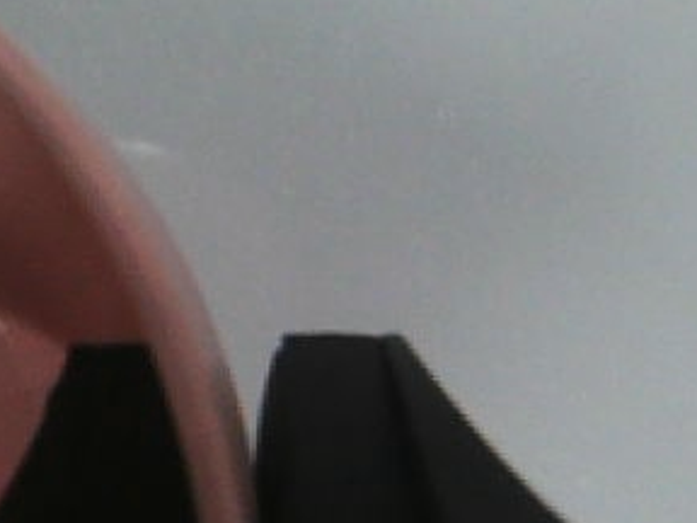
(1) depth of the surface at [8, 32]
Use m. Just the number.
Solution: 0.230
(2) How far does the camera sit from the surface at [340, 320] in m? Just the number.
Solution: 0.230
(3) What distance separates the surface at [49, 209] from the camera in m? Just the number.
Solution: 0.142
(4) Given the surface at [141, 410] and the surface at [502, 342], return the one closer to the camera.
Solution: surface at [141, 410]
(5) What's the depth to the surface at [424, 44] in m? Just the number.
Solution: 0.232
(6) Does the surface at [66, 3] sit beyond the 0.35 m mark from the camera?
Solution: no
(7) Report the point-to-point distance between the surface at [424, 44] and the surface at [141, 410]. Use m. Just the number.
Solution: 0.145
